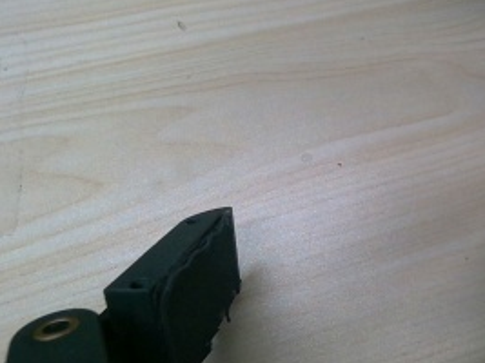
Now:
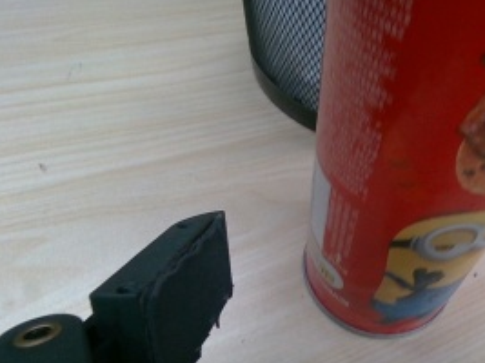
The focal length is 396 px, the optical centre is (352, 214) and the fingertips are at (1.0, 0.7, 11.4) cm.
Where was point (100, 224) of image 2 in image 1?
[256, 93]
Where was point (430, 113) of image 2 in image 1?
out of view
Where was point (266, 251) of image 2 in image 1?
[480, 139]
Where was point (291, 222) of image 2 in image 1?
out of view
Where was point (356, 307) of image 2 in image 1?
out of view
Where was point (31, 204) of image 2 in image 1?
[173, 67]
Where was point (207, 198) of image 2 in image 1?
[389, 68]
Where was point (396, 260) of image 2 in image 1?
out of view
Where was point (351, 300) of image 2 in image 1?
out of view
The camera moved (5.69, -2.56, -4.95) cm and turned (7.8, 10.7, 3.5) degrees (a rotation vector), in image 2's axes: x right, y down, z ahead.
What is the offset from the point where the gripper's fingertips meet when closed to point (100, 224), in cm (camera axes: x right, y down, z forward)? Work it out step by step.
Same point in image 1: (256, 93)
Lens distortion: small
Corrected for the turn = (256, 93) rotated by (-7.8, -10.7, -3.5) degrees = (171, 153)
Parallax in x = 171 − 100 = 71 px
Pixels from centre = 171 − 352 = -181 px
Depth = (focal length × move right − pixels from centre × move ahead) ÷ parallax = (396 × 5.69 − (-181) × (-4.95)) ÷ 71 = (2253.24 − 895.95) ÷ 71 = 1357.29 ÷ 71 = 19.1 cm
Right of the camera = (x − centre x) × depth ÷ focal length = (100 − 352) × 19.1 ÷ 396 = -12.2 cm
Down from the camera = (y − centre y) × depth ÷ focal length = (224 − 214) × 19.1 ÷ 396 = 0.5 cm
From the fingertips = (right, down, depth) − fingertips = (-12.2, 0.5, 19.1) − (1.0, 0.7, 11.4) = (-13.2, -0.2, 7.7) cm
Between the fingers? no
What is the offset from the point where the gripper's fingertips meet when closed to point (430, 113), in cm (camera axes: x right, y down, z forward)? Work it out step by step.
Same point in image 1: out of view, so can't triangulate
Depth ≈ 7.9 cm
Right of the camera = (x − centre x) × depth ÷ focal length = (430 − 352) × 7.9 ÷ 396 = 1.6 cm
Down from the camera = (y − centre y) × depth ÷ focal length = (113 − 214) × 7.9 ÷ 396 = -2.0 cm
From the fingertips = (right, down, depth) − fingertips = (1.6, -2.0, 7.9) − (1.0, 0.7, 11.4) = (0.6, -2.7, -3.5) cm
Between the fingers? no
